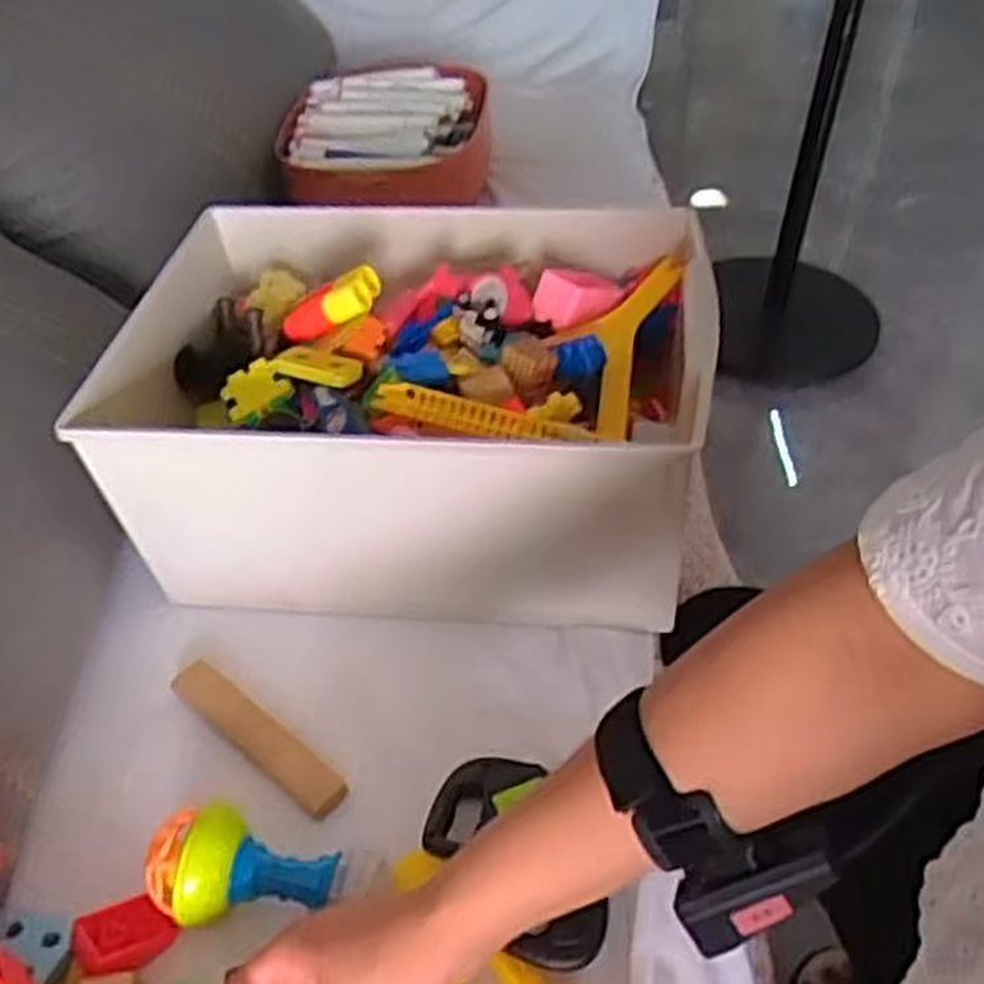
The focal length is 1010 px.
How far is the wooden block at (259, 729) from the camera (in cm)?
65.5
